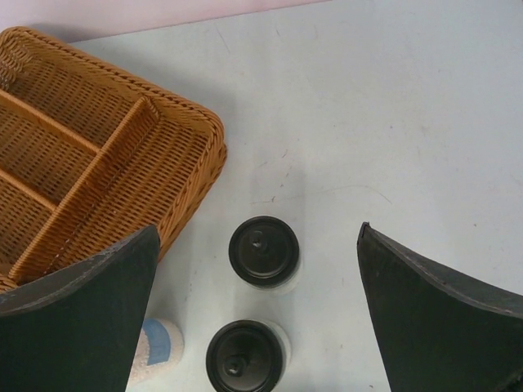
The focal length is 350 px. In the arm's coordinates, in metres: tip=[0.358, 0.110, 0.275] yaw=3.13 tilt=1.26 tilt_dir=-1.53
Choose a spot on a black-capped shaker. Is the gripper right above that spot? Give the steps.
Black-capped shaker: pixel (262, 249)
Where the gripper would land: (295, 295)
Error right in the image ≈ -0.020 m
Error up in the image ≈ 0.029 m
Image right, in the arm's axes = (cos(yaw), sin(yaw)) = (cos(3.13), sin(3.13)) = (-1.000, 0.012)
Image up, in the arm's axes = (-sin(yaw), cos(yaw)) = (-0.012, -1.000)
Move = error right × image right + error up × image up = -0.020 × (-1.000, 0.012) + 0.029 × (-0.012, -1.000) = (0.020, -0.029) m
New position = tip + move = (0.358, 0.110) + (0.020, -0.029) = (0.378, 0.081) m
Length of the move = √(0.020² + (-0.029)²) = 0.035 m
Lined up (within 0.02 m)? 0.035 ≥ 0.02, so no
